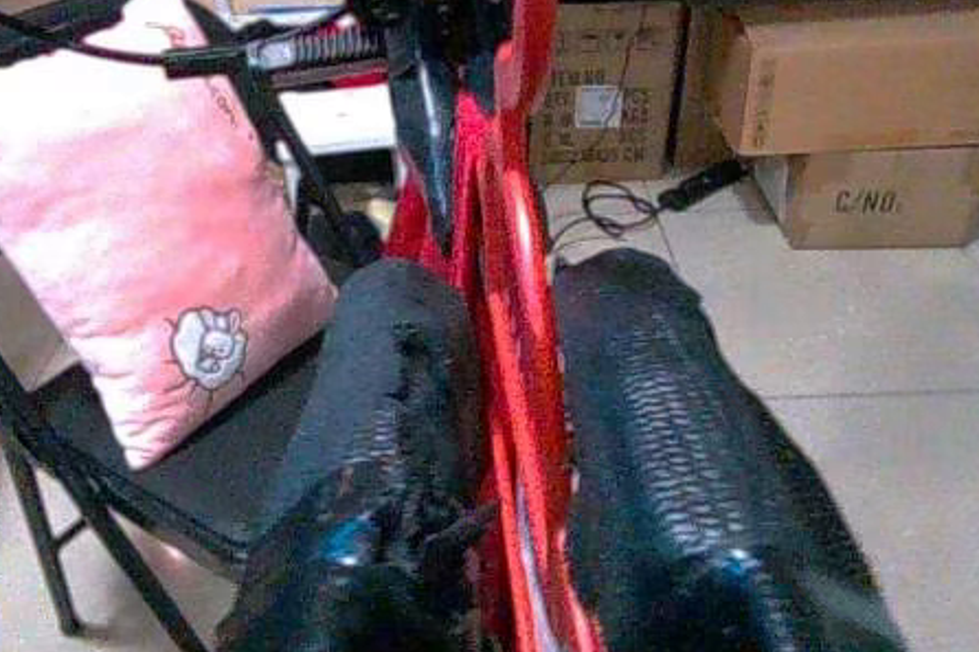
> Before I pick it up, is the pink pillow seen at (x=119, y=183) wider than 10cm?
yes
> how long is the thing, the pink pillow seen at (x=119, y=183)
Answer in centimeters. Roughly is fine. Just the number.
35
